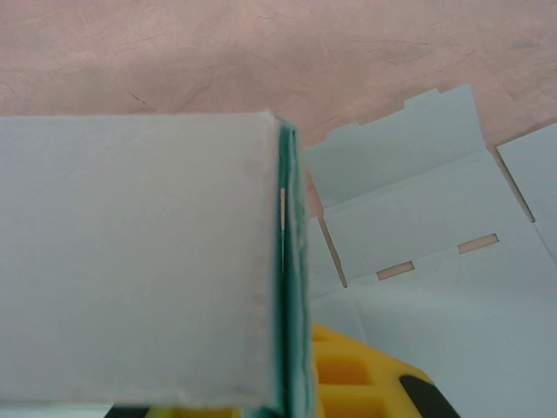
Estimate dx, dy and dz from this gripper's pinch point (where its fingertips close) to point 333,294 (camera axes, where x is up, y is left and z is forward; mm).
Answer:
(-14, -33, 104)

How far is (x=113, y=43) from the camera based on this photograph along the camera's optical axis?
309 mm

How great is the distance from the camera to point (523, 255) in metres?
0.174

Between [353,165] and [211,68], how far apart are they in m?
0.144

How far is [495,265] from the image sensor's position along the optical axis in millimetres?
176

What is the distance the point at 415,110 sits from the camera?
186mm

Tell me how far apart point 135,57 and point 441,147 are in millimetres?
258

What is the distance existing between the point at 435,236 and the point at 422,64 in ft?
0.366

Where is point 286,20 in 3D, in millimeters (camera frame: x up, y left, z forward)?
(144, -9, 257)

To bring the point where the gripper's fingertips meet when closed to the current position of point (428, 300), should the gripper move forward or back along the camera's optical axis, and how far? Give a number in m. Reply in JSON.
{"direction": "forward", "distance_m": 0.089}

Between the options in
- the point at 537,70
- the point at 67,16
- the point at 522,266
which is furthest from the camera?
the point at 67,16

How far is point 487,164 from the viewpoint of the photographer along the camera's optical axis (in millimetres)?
190

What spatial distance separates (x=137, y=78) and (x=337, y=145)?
0.192 m

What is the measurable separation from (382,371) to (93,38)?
372 mm

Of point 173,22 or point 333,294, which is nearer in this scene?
point 333,294

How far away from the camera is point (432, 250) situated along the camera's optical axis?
0.187 metres

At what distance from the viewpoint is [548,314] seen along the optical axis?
16.4cm

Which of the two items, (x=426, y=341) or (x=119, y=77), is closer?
(x=426, y=341)

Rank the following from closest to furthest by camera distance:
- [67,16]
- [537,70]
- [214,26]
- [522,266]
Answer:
1. [522,266]
2. [537,70]
3. [214,26]
4. [67,16]

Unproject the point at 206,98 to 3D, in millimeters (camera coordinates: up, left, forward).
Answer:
(85, 52, 261)

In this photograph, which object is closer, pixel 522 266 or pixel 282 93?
pixel 522 266

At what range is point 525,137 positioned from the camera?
187mm

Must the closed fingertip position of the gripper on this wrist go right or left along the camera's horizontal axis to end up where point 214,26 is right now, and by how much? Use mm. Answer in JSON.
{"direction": "left", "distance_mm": 50}

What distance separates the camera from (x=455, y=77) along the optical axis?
0.683 ft

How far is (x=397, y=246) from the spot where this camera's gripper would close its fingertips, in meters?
0.122

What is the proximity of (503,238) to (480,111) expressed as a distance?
7.5 centimetres

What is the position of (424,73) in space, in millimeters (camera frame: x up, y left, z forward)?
(86, -95, 215)
